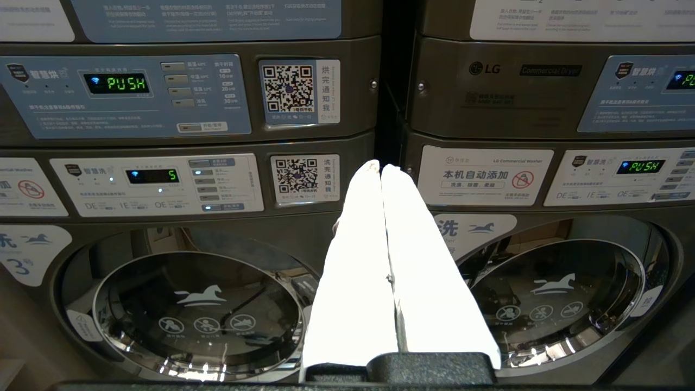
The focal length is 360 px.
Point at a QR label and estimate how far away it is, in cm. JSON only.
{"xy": [305, 174], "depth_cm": 54.5}
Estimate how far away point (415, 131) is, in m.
0.536
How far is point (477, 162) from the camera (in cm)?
54.1
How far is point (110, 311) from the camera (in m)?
0.738
